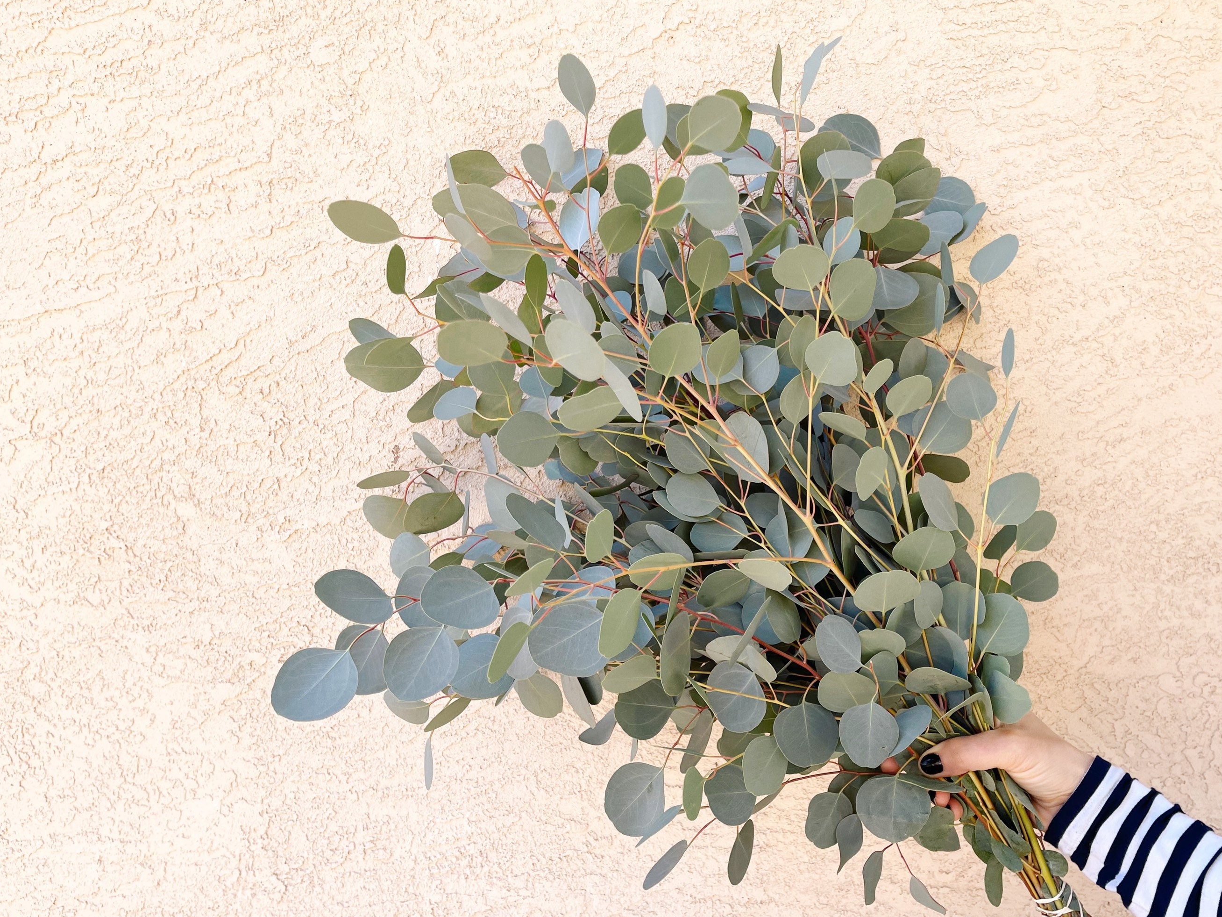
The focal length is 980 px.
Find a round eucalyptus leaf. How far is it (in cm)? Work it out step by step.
Position in the image: (314, 684)
Opposite edges: (271, 705), (355, 664)
Span in the image = sqrt((355 - 271)^2 + (705 - 664)^2) = 93 px
True span ≈ 6.2 cm
Distance from the camera = focal length * true span / span in the image = 980 * 6.2 / 93 = 65.3 cm
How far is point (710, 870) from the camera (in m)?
0.973
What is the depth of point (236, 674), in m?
0.915
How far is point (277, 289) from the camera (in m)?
0.890
